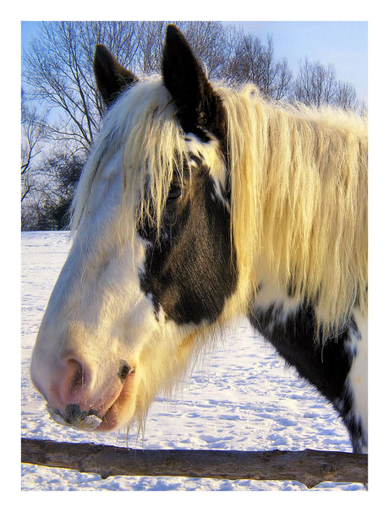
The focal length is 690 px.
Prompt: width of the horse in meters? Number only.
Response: 0.62

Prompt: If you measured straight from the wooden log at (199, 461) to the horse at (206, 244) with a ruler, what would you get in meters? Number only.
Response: 0.39

